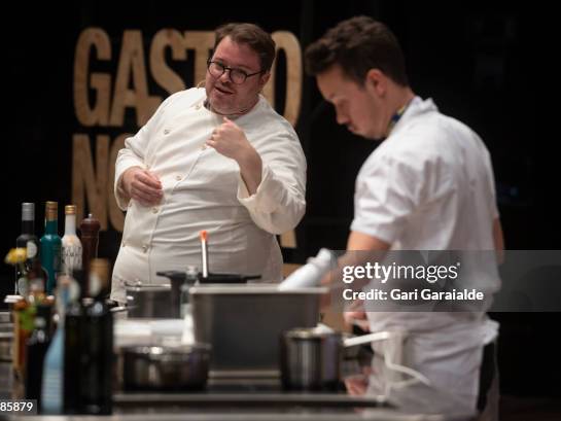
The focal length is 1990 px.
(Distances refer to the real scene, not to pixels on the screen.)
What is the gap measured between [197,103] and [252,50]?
519 millimetres

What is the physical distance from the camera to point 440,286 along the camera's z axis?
4415mm

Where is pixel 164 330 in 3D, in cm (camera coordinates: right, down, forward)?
(-25, 26, 424)

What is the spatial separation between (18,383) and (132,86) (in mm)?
7402

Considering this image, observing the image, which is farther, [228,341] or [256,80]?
[256,80]

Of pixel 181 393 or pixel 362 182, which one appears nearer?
pixel 181 393

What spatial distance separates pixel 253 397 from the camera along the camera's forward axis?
349cm

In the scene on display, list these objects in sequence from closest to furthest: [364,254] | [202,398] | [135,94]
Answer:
[202,398] → [364,254] → [135,94]

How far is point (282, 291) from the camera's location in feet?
12.7

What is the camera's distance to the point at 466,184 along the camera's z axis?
4.27 meters

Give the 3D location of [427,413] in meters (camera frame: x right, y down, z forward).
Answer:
(0.25, 0.34, 3.32)

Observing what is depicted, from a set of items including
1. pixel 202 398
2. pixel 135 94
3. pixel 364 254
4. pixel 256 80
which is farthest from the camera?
pixel 135 94

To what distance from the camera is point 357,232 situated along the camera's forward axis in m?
4.14

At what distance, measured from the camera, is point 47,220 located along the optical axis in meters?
6.10

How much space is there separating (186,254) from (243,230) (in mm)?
204

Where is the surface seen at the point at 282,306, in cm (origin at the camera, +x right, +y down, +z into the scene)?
(0, 19, 389)

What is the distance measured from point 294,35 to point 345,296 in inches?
259

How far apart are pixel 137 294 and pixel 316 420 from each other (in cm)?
193

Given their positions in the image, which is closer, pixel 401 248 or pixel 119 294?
pixel 401 248

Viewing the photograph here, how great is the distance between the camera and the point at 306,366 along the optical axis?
143 inches

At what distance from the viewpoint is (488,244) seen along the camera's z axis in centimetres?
438

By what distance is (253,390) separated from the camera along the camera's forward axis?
3.66 m

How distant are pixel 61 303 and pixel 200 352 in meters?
0.27
